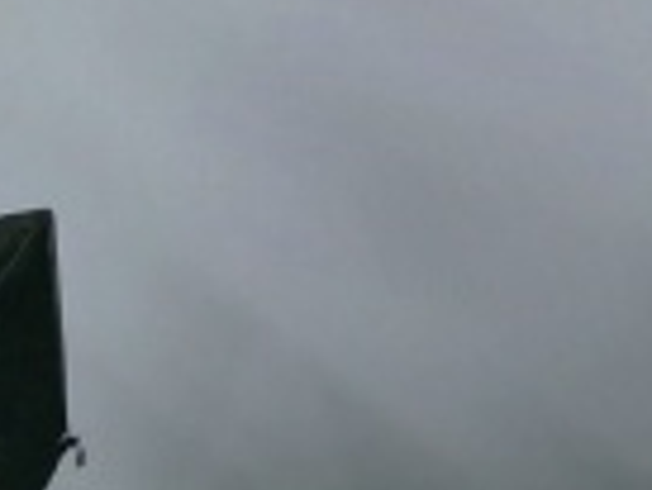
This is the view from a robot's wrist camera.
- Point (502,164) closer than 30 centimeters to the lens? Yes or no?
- Yes.
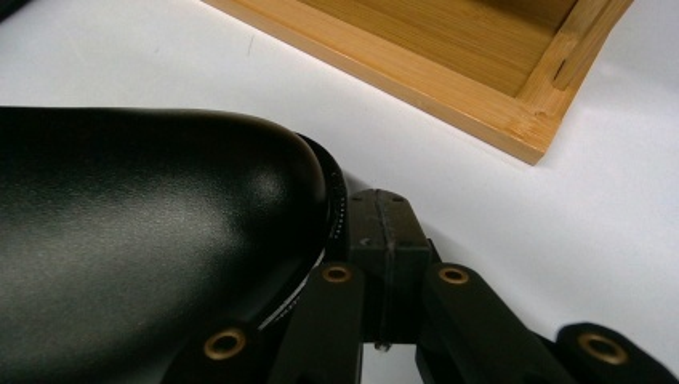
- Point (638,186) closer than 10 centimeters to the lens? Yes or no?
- No.
